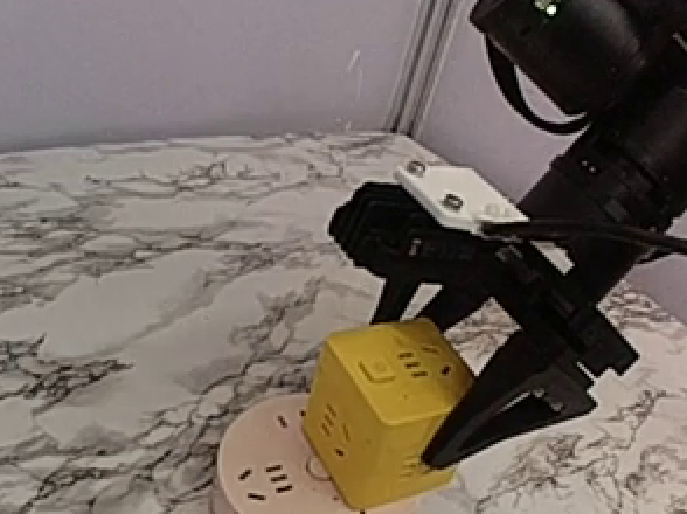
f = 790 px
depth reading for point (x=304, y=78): 35.3 inches
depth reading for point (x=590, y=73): 12.0 inches
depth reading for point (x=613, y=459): 20.2 inches
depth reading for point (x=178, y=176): 27.8 inches
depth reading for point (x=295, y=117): 36.0 inches
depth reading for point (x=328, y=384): 14.5 inches
